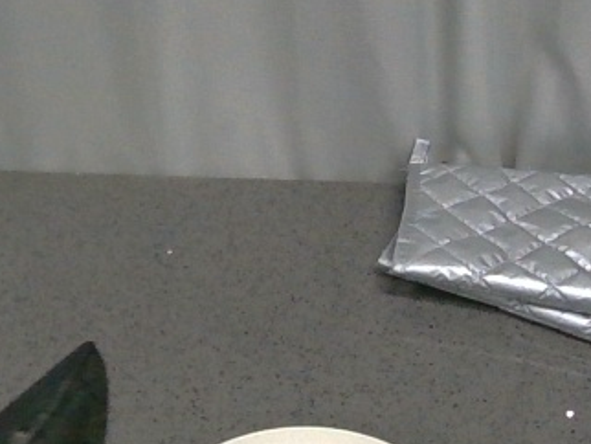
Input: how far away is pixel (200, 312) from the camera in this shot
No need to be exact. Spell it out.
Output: Twenty inches.
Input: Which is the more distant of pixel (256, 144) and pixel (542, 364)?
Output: Pixel (256, 144).
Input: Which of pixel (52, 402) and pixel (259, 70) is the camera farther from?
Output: Pixel (259, 70).
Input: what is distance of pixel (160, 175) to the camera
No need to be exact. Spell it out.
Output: Twenty-five inches.
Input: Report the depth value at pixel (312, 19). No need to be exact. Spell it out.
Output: Twenty-one inches.
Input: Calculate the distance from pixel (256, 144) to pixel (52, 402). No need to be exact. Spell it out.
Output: Twenty-one inches.
